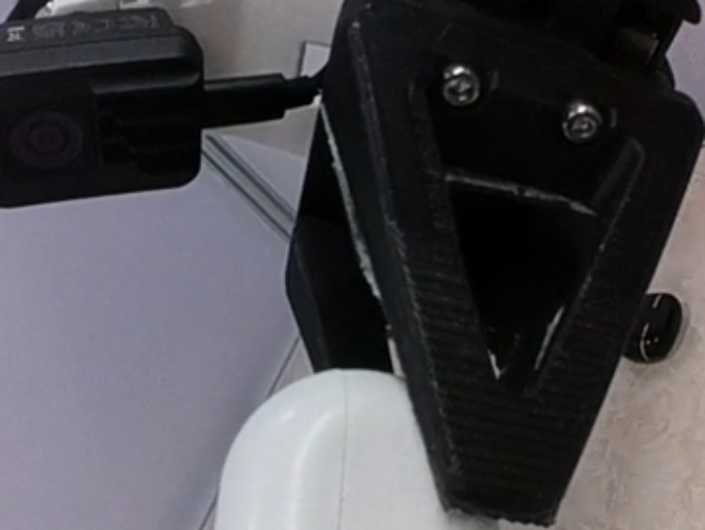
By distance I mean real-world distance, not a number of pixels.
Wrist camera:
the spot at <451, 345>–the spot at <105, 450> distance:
0.699 metres.
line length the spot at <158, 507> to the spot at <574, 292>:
0.721 metres.
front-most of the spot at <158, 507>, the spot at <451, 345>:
The spot at <451, 345>.
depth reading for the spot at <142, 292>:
0.792 metres.
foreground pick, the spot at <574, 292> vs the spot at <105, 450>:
The spot at <574, 292>.
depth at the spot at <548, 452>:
0.086 metres.
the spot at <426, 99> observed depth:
0.110 metres.
